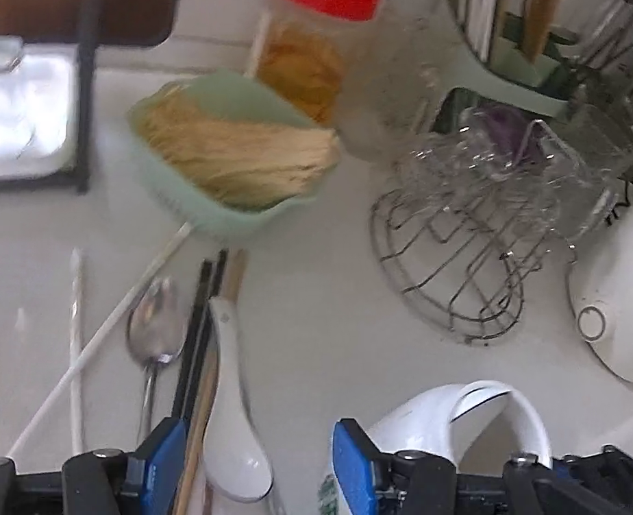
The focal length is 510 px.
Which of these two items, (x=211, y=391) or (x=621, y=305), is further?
(x=621, y=305)

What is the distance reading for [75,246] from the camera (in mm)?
341

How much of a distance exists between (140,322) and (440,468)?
0.27 m

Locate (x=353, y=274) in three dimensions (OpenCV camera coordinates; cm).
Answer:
(3.1, 1.4, 42.5)

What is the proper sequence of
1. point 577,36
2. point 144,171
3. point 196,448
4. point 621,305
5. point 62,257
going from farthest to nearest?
1. point 577,36
2. point 621,305
3. point 144,171
4. point 62,257
5. point 196,448

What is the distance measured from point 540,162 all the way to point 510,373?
18.7cm

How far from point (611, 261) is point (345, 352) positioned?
31.0 centimetres

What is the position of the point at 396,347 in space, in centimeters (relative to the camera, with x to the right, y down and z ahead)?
(6.3, 6.9, 39.7)

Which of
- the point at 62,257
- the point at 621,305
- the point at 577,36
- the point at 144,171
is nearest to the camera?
the point at 62,257

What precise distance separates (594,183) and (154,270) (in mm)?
418

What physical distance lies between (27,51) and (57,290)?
271mm

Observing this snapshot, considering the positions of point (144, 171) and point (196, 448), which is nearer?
point (196, 448)

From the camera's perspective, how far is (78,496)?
0.249ft

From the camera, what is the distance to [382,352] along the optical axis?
0.39 meters

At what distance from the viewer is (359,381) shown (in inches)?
14.39

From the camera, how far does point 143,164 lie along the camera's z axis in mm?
364

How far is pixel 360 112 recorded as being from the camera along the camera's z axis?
0.50 meters

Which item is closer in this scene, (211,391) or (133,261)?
(211,391)

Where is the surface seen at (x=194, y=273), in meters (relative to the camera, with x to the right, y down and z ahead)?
(-0.088, 0.011, 0.367)

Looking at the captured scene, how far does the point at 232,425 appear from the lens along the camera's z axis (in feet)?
0.98

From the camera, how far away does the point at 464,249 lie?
0.50m

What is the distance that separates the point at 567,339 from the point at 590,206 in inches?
5.47

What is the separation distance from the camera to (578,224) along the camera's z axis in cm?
48.5
